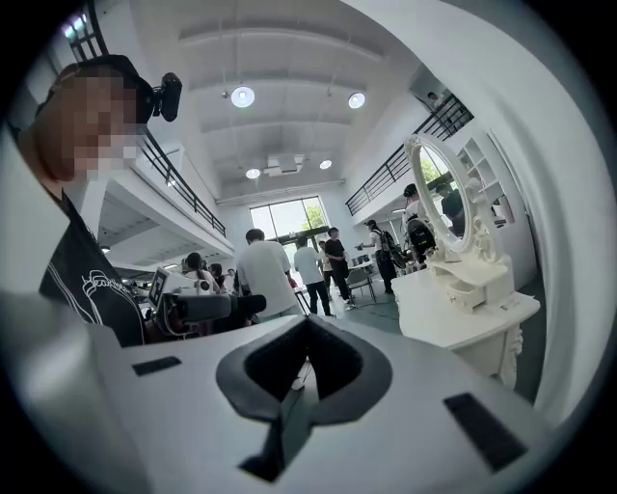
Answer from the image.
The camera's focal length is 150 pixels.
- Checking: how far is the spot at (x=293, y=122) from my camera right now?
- Depth: 393 cm.
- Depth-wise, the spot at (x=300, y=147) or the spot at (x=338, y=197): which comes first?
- Looks like the spot at (x=300, y=147).
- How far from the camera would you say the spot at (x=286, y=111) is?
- Close to 351 cm.
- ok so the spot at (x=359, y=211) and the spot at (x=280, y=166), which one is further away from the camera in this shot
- Farther: the spot at (x=359, y=211)
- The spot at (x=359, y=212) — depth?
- Roughly 620 cm.
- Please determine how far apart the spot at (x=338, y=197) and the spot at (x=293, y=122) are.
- Roughly 384 cm in a straight line.
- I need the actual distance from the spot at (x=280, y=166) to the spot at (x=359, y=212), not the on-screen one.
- Around 385 cm.
